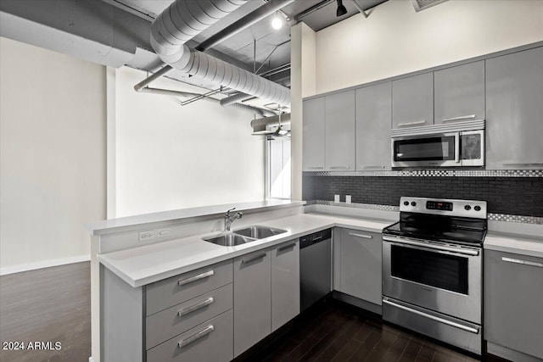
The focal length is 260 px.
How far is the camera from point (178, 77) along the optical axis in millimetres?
4168

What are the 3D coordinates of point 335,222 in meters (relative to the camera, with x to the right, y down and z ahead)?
(0.71, 0.46, 2.86)

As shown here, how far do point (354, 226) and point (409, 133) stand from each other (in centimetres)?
111

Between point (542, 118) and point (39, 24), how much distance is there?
172 inches

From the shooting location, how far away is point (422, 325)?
2.25 meters

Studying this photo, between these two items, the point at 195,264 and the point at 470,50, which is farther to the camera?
the point at 470,50

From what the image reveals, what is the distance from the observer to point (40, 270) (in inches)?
154

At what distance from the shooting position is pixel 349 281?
276 cm

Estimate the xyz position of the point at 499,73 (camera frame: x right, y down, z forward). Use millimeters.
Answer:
(1916, -906, 2172)

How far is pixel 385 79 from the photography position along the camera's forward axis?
110 inches

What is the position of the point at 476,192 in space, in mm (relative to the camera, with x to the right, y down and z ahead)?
(2003, 108, 2525)

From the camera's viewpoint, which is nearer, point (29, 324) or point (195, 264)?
point (195, 264)

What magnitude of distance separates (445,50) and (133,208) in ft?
17.5

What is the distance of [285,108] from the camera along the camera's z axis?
7012 mm

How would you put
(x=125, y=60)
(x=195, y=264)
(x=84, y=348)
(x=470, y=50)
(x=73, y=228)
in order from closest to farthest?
1. (x=195, y=264)
2. (x=84, y=348)
3. (x=470, y=50)
4. (x=125, y=60)
5. (x=73, y=228)

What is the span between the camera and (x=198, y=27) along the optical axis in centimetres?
227

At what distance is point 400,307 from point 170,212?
234cm

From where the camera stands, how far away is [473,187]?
254 centimetres

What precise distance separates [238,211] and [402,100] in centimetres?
204

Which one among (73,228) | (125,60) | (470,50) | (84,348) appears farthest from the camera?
(73,228)

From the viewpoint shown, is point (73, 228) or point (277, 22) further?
point (73, 228)

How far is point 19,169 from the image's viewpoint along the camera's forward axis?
12.6 ft

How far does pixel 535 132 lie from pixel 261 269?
240 centimetres
